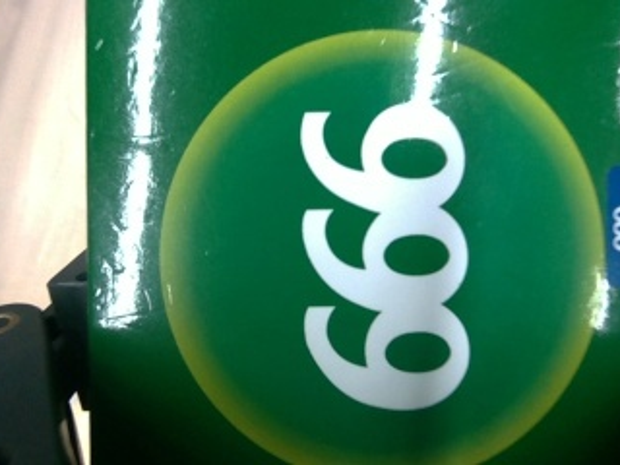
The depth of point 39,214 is 25.4 cm.
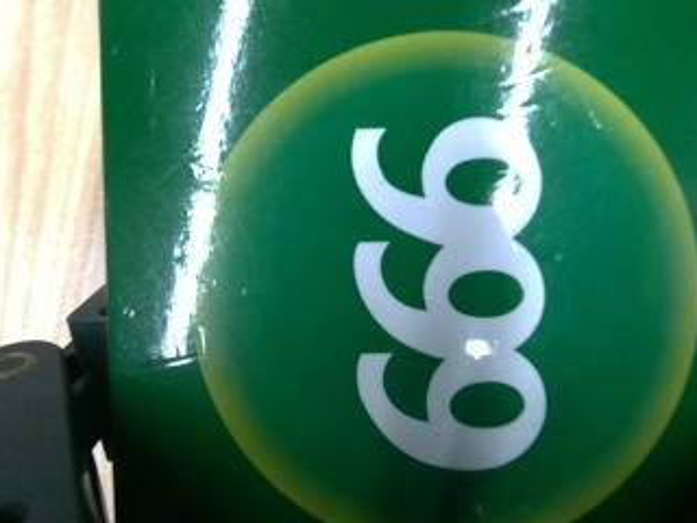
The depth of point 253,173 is 6.2 cm.
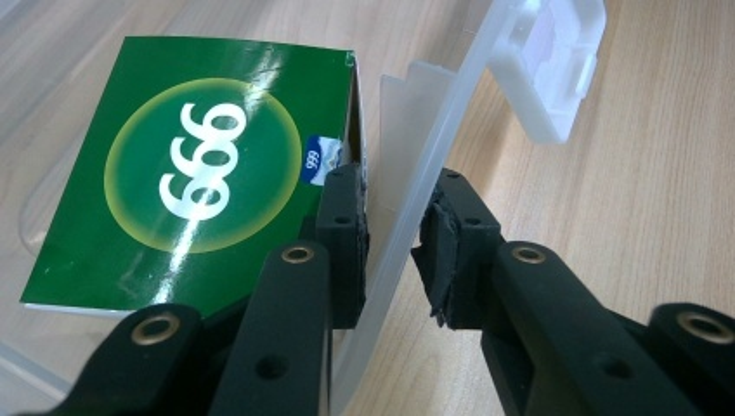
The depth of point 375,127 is 19.9 cm.
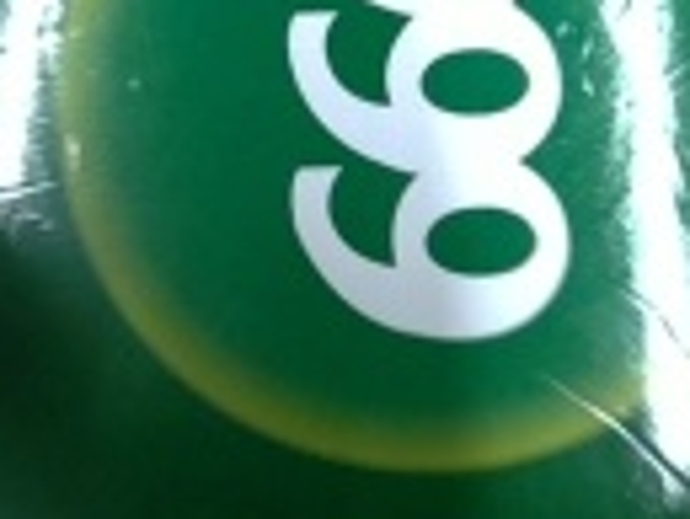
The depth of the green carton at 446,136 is 8.4 cm.
